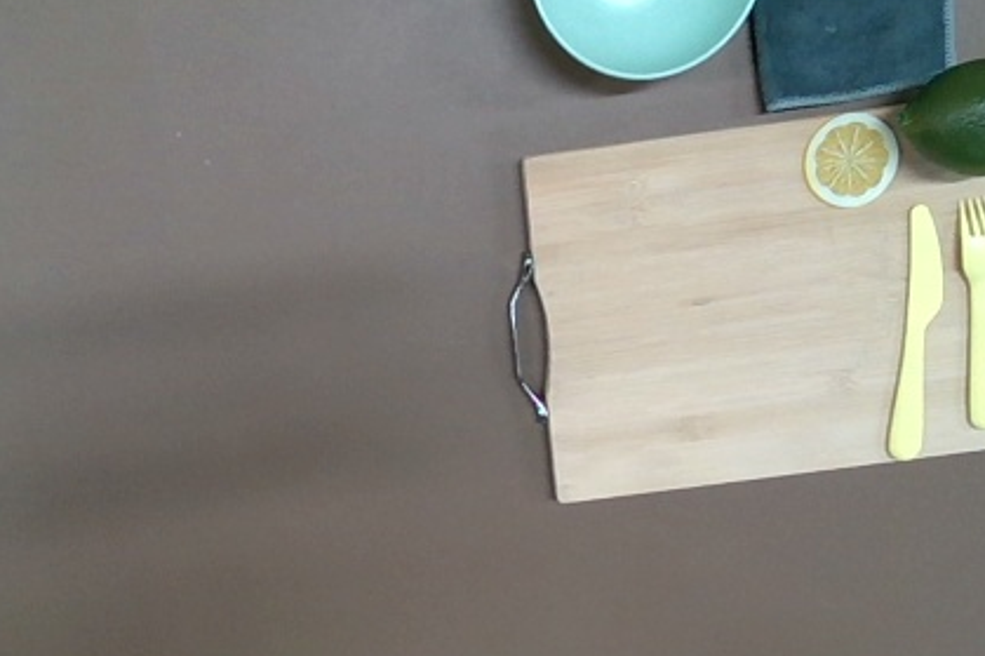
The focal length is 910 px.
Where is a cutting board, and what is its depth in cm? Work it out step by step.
Pixel: (722, 306)
Edges: (773, 123), (816, 471)
Span in pixels = √((816 − 773)² + (471 − 123)²) = 351 px
Real span ≈ 23.8 cm
Depth = focal length × real span / span in pixels = 910 × 23.8 / 351 = 61.7 cm
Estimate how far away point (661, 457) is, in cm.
62.7
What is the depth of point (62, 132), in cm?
57.4
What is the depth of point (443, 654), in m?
0.675
